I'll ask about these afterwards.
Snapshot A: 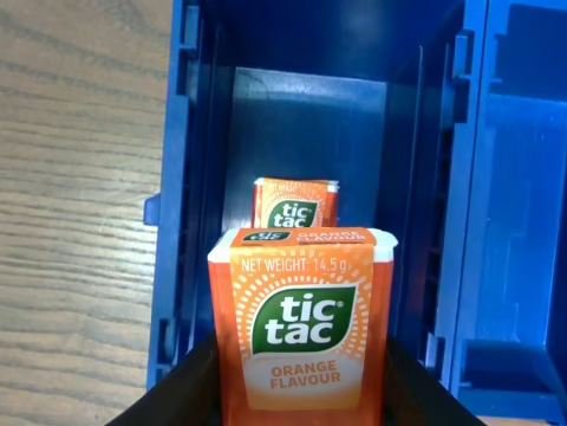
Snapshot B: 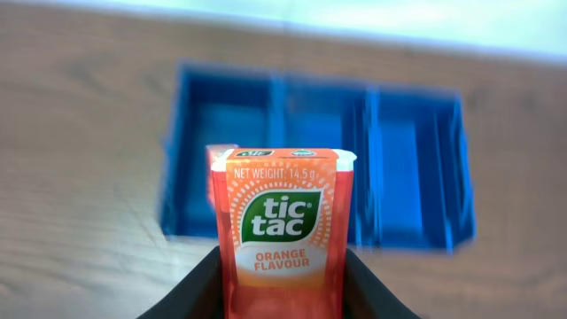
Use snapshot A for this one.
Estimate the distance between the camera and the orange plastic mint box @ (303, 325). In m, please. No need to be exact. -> 0.08 metres
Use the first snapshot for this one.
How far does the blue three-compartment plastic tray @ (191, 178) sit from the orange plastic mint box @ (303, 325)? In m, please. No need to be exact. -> 0.07 metres
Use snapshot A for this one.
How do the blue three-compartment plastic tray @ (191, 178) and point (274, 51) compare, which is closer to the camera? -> the blue three-compartment plastic tray @ (191, 178)
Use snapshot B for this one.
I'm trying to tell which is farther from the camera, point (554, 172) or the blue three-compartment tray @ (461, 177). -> point (554, 172)
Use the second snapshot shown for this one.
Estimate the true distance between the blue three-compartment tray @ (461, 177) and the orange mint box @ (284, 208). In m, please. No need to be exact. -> 0.29 metres
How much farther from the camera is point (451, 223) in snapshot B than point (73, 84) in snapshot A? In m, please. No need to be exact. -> 0.10 metres
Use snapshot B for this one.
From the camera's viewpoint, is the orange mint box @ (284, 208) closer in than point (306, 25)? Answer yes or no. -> yes
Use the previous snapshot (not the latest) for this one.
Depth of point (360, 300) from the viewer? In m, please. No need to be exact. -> 0.08 metres
